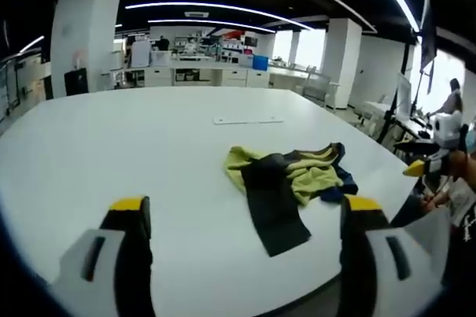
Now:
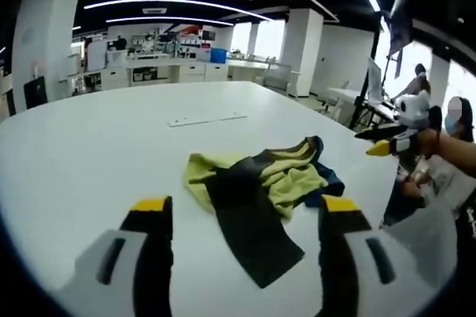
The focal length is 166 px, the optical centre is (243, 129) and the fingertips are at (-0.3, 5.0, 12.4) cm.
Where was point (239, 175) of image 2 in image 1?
[269, 167]
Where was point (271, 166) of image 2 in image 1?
[296, 162]
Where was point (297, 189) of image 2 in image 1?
[315, 183]
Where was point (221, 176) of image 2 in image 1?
[255, 166]
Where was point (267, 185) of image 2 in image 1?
[291, 177]
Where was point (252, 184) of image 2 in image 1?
[279, 175]
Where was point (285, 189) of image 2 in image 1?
[306, 181]
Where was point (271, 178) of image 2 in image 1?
[295, 172]
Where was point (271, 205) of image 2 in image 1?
[292, 192]
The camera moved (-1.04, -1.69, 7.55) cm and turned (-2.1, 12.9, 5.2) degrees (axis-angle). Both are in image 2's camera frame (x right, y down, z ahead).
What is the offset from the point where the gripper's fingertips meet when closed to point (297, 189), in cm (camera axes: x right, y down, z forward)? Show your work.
In image 1: (315, 183)
Lens distortion: too large to triangulate
Depth by eye ~ 30.8 cm
Right of the camera ~ 10.8 cm
Down from the camera ~ 12.0 cm
Offset = (right, down, depth) - fingertips = (10.8, 12.0, 30.8) - (-0.3, 5.0, 12.4) = (11.1, 7.0, 18.4) cm
Between the fingers? no
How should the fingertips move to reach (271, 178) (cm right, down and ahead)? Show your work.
In image 1: (295, 172)
Lens distortion: small
Without the rotation = (295, 172) rotated by (2.1, -12.9, -5.2) degrees = (259, 161)
Disparity in y = 161 - 178 = -17 px
Pixels from centre = 161 - 129 = 32 px
Depth = (focal length * move down - pixels from centre * move ahead) / disparity = (166 * (-1.69) - 32 * 7.55) / (-17) = (-280.54 - 241.6) / (-17) = -522.14 / (-17) = 30.7 cm
Right of the camera ~ 5.4 cm
Down from the camera ~ 9.5 cm
Offset = (right, down, depth) - fingertips = (5.4, 9.5, 30.7) - (-0.3, 5.0, 12.4) = (5.7, 4.5, 18.3) cm
Between the fingers? no
